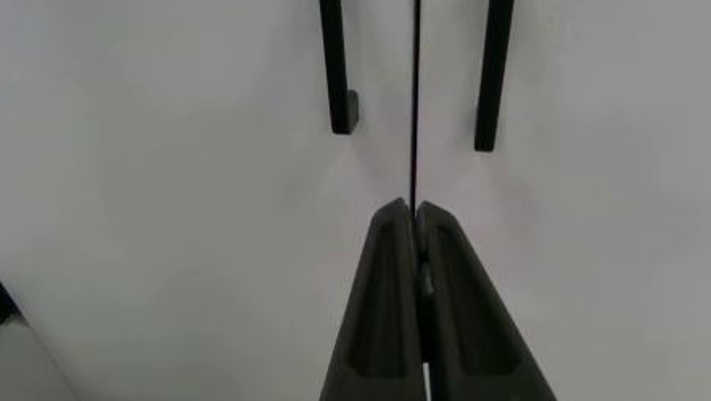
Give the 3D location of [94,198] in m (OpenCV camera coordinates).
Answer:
(-0.195, 0.000, 0.397)

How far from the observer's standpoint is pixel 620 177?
11.81 inches

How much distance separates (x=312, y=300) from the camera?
1.366 feet

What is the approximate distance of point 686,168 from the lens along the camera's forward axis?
28.9 cm

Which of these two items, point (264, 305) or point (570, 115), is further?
point (264, 305)

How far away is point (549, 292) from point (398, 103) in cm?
17.6

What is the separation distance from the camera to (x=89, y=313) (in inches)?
19.51

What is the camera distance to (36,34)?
319 mm

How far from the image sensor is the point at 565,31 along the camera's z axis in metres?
0.258

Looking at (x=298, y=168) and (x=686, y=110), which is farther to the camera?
(x=298, y=168)

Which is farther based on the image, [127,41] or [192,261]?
[192,261]

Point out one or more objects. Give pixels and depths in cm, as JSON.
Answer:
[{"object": "white cabinet doors", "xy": [153, 184], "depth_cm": 37.6}]

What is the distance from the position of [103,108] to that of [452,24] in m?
0.225

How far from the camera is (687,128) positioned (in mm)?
274

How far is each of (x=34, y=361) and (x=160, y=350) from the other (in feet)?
0.594

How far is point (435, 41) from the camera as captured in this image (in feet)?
0.902

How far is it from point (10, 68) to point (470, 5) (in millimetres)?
284

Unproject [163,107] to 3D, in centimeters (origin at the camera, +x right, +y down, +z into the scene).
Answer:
(-11.9, -5.7, 33.4)
